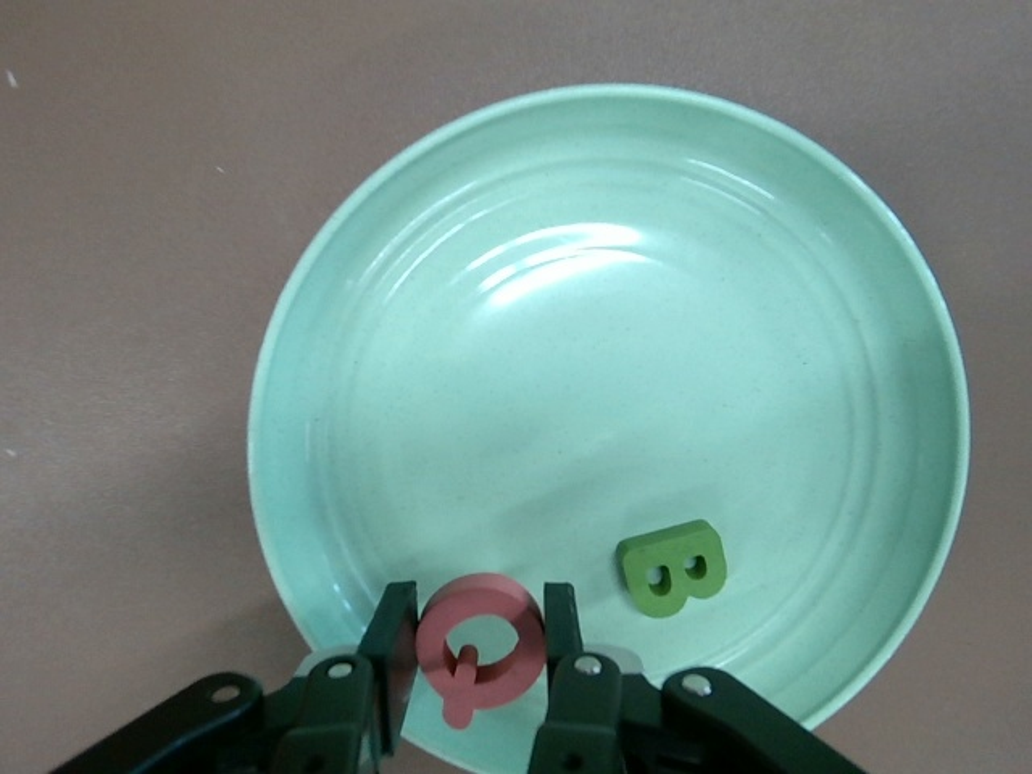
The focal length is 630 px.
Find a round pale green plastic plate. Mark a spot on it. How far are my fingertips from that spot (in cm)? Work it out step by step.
Where the fingertips would meet: at (478, 616), depth ≈ 16.4 cm
Round pale green plastic plate: at (615, 313), depth ≈ 18.8 cm
Ahead = object depth - fingertip depth = 18.8 - 16.4 = 2.4 cm
Right of the fingertips ≈ 4.0 cm
Down from the fingertips ≈ -8.3 cm
Distance = √(ahead² + right² + down²) = √(2.4² + 4.0² + (-8.3)²) = 9.5 cm
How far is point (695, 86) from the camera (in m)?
0.184
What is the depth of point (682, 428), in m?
0.191
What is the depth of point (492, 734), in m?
0.185
